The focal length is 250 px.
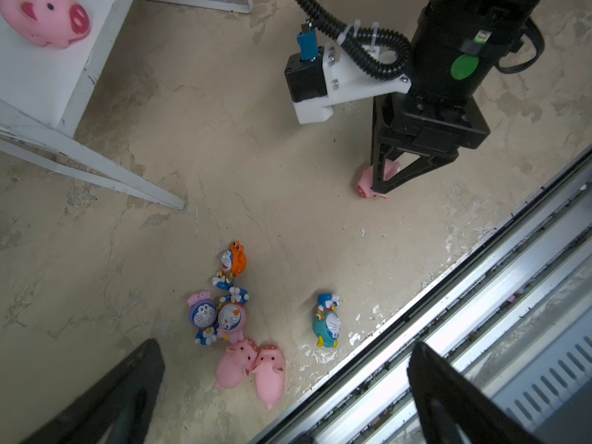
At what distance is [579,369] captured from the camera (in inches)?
9.78

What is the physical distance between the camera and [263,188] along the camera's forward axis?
0.308 meters

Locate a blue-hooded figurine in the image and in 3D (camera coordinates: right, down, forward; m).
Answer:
[327,321], at (0.031, 0.092, 0.252)

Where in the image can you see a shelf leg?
(100, 180)

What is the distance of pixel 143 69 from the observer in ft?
1.165

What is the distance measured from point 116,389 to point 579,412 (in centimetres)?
37.3

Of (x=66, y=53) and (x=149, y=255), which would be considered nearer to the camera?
(x=66, y=53)

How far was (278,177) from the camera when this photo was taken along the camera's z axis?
30.8cm

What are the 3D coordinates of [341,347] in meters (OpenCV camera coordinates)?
(0.048, 0.125, 0.271)

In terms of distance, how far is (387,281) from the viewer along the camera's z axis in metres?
0.278

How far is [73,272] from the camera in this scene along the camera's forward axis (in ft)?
1.026

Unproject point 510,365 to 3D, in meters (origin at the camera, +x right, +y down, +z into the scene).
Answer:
(0.209, 0.130, 0.254)

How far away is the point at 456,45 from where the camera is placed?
0.154 metres

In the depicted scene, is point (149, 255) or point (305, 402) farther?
point (149, 255)

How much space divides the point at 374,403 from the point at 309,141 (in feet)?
0.920

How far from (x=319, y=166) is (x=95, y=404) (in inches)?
10.89

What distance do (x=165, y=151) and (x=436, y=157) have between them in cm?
32.0

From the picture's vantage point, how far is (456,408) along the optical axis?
73mm

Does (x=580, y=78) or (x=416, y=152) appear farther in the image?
(x=580, y=78)
